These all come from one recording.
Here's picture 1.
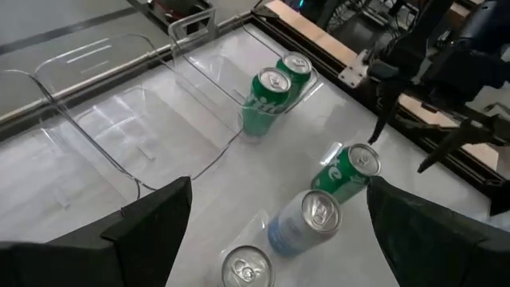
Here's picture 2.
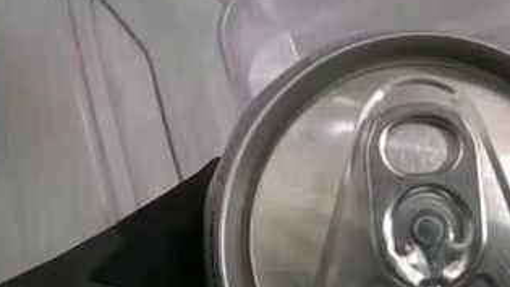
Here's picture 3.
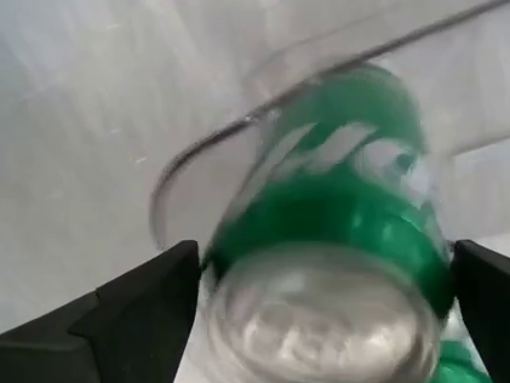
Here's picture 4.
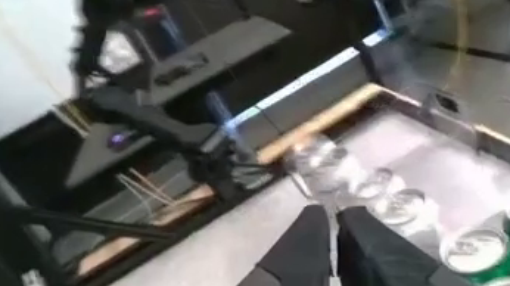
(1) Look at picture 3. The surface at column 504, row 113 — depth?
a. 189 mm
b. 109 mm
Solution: a
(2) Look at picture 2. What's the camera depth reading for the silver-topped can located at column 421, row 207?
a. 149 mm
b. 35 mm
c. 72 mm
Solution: c
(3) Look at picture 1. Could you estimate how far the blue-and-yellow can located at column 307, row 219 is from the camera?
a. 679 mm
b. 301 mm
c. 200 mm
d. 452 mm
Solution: b
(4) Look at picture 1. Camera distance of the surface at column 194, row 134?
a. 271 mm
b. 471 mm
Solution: b
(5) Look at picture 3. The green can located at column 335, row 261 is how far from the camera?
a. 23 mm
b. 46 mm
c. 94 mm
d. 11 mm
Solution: c
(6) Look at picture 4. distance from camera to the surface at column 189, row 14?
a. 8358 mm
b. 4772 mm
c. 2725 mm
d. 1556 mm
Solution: c
